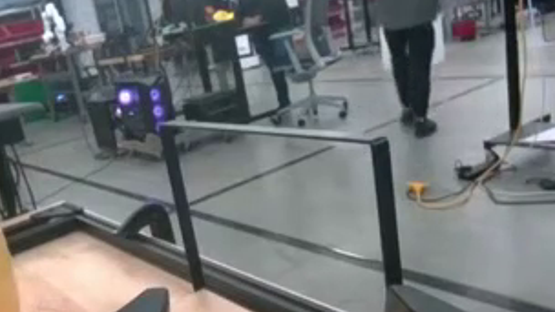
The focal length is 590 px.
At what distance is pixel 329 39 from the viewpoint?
16.896 ft

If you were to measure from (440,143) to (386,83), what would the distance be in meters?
1.84

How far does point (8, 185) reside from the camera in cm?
140.4

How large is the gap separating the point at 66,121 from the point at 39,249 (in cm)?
532.1

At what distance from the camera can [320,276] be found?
8.109ft

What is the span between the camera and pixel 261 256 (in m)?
2.75

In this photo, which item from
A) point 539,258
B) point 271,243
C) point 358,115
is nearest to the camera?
point 539,258

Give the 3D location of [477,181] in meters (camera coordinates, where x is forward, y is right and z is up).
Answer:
(3.133, 1.011, -0.137)

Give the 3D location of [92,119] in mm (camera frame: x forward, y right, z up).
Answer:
(5194, -1653, 324)

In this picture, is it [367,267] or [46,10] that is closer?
[367,267]

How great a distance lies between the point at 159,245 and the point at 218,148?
425.1 cm

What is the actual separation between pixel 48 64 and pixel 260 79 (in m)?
1.96

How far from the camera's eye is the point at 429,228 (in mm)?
2675

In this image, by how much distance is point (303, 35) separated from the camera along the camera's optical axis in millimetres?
4989

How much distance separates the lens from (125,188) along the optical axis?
414.5 cm

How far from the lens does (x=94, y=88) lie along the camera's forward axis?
535.0 cm

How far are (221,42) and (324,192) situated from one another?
203.1 cm

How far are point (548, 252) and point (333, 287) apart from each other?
2.647 feet

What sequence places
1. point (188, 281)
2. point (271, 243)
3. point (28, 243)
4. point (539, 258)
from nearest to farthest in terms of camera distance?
point (188, 281)
point (28, 243)
point (539, 258)
point (271, 243)

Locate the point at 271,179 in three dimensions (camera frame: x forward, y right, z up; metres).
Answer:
(3.848, -0.049, -0.157)

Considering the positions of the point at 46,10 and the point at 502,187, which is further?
the point at 46,10

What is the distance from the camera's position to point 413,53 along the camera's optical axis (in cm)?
401.4

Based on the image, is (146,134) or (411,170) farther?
(146,134)
